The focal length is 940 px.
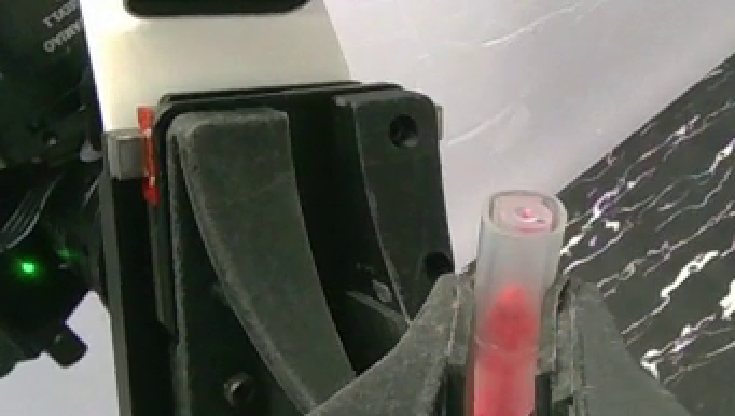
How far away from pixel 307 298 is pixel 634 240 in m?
0.559

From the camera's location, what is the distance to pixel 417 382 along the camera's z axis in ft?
0.320

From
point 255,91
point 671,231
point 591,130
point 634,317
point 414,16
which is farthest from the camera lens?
point 591,130

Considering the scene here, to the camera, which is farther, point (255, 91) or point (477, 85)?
point (477, 85)

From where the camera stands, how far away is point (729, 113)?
0.758 m

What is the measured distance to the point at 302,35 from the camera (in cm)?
22.3

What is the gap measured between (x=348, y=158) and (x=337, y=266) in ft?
0.079

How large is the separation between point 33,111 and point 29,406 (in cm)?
62.3

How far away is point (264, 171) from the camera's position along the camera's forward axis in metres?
0.197

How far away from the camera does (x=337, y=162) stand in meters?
0.215

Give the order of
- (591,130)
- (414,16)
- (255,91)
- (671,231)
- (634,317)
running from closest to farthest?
(255,91) < (634,317) < (671,231) < (414,16) < (591,130)

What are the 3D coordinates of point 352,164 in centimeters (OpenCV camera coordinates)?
(-0.2, -0.9, 21.0)

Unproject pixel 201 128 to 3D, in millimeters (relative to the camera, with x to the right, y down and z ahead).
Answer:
(-31, -16, 192)

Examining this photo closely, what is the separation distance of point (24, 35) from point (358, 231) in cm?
10.3

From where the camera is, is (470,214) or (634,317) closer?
(634,317)

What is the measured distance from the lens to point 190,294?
0.667 feet

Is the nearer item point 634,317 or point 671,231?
point 634,317

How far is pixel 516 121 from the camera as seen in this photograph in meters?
0.837

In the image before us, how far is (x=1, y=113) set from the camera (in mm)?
260

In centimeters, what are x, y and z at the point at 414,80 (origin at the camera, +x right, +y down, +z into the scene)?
(4.2, -10.8, 80.4)

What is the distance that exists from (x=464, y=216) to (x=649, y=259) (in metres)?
0.216

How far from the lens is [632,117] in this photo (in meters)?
0.839
